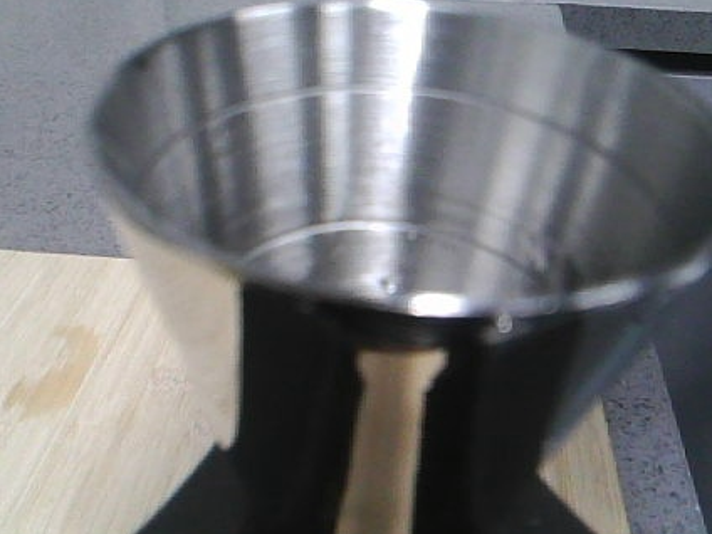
Q: Tell me how far into the scene point (59,398) sits, measured from the camera. Measure in m. No need to be exact.
A: 0.29
Q: Tell me how far into the scene point (612,427) sits, measured from the camera. Measure in m. No need to be exact.
A: 0.31
Q: Tell me how far into the scene point (291,217) sits, measured from the camera. Measure in m. No need to be exact.
A: 0.13
Q: Tell me how far into the scene point (2,360) sits, measured from the camera. Measure in m. No need to be exact.
A: 0.31
Q: Tell me how far into the scene point (2,136) sits, measured from the camera. Measure in m. No need to be exact.
A: 0.49
Q: Tell me how far into the scene point (476,514) sits, measured from the camera. Measure in m. No need to be exact.
A: 0.07
Q: Quick one: depth of point (10,507)? Measure in m. No need to be exact.
A: 0.26
Q: Q: distance between point (291,217) and point (2,136)? Measure in m. No need to be exact.
A: 0.42
